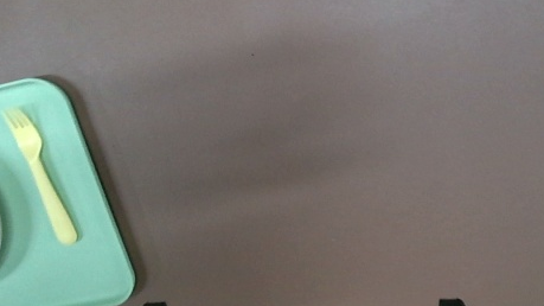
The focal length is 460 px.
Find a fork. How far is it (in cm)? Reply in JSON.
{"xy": [42, 173], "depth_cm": 48.4}
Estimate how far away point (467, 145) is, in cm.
47.4
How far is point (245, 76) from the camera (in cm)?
46.0
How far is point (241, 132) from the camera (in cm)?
47.5
